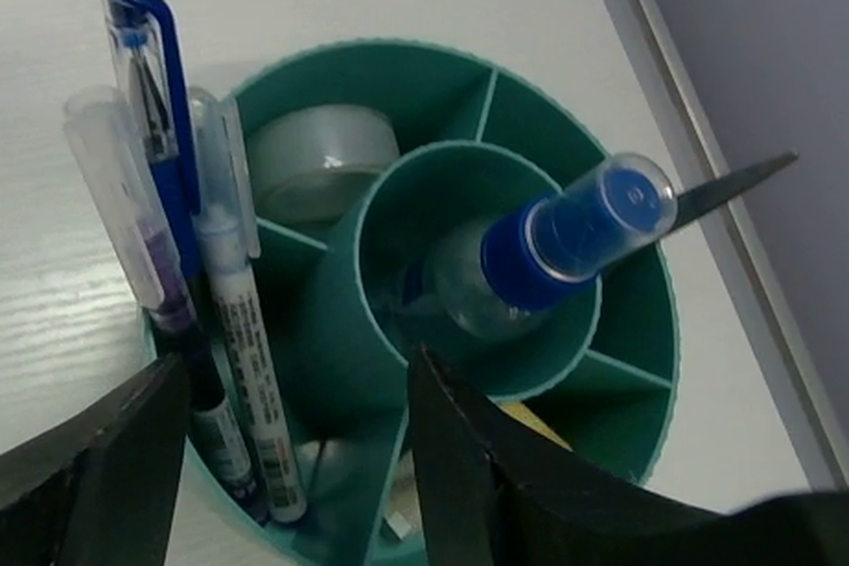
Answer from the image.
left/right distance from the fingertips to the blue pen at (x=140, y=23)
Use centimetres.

2.9 cm left

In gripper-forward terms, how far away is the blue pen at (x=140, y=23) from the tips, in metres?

About 0.045 m

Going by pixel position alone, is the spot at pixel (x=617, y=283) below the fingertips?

No

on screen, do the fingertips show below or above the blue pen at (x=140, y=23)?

Below

